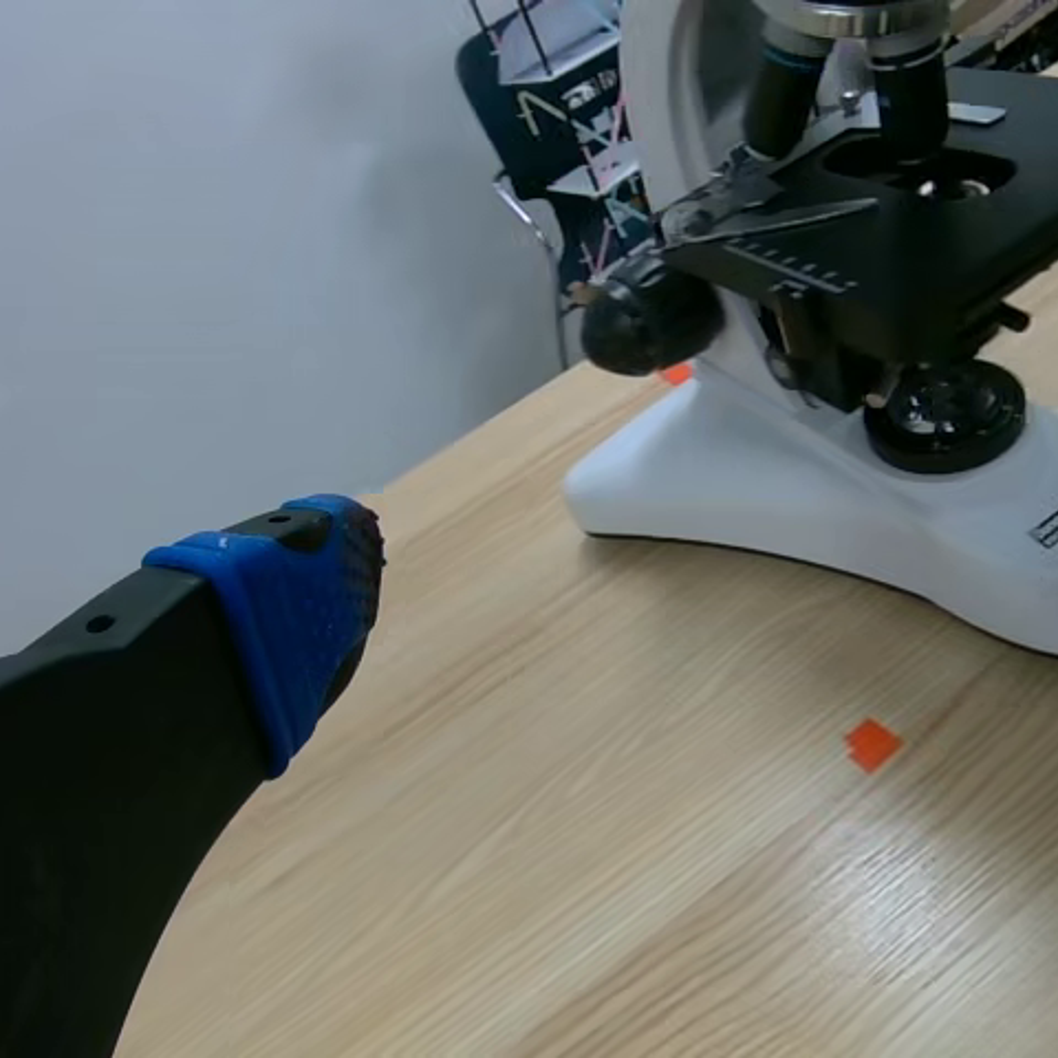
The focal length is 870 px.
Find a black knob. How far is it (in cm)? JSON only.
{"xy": [655, 314], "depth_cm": 38.0}
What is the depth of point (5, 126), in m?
1.012
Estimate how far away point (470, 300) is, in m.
1.505
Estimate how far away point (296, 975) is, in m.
0.358
